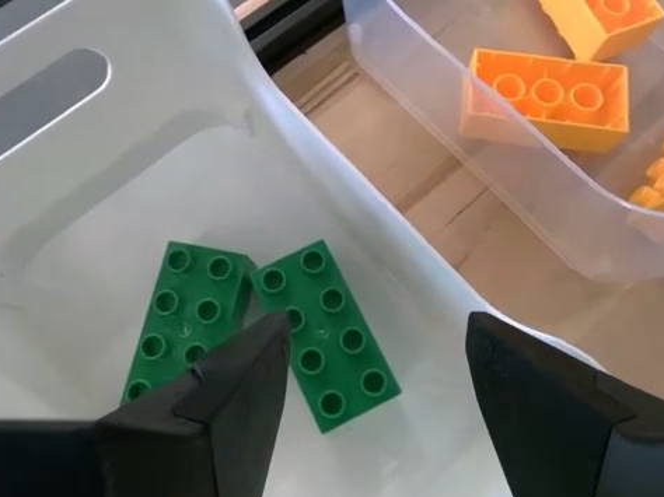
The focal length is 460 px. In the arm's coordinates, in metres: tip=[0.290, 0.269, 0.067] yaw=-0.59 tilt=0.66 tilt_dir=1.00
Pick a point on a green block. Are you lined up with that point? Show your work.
Green block: at (339, 366)
Going straight down, the gripper lands at: (377, 357)
Gap right in the picture ≈ -0.014 m
Gap up in the picture ≈ -0.003 m
Picture right, in the arm's axes = (cos(yaw), sin(yaw)) = (cos(-0.59), sin(-0.59)) = (0.831, -0.556)
Picture up, in the arm's axes = (-sin(yaw), cos(yaw)) = (0.556, 0.831)
Move = gap right · picture right + gap up · picture up = -0.014 · (0.831, -0.556) + (-0.003) · (0.556, 0.831) = (-0.013, 0.005) m
Goal = tip + move = (0.290, 0.269) + (-0.013, 0.005) = (0.277, 0.274) m
Length of the move = √((-0.013)² + 0.005²) = 0.014 m
Lined up (within 0.02 m)? 0.014 < 0.02, so yes
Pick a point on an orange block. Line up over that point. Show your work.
Orange block: at (568, 93)
Going straight down, the gripper lands at: (377, 357)
Gap right in the picture ≈ 0.084 m
Gap up in the picture ≈ 0.109 m
Picture right, in the arm's axes = (cos(yaw), sin(yaw)) = (cos(-0.59), sin(-0.59)) = (0.831, -0.556)
Picture up, in the arm's axes = (-sin(yaw), cos(yaw)) = (0.556, 0.831)
Move = gap right · picture right + gap up · picture up = 0.084 · (0.831, -0.556) + 0.109 · (0.556, 0.831) = (0.130, 0.044) m
Goal = tip + move = (0.290, 0.269) + (0.130, 0.044) = (0.420, 0.313) m
Length of the move = √(0.130² + 0.044²) = 0.137 m
Lined up before the move (within 0.02 m)? 0.137 ≥ 0.02, so no
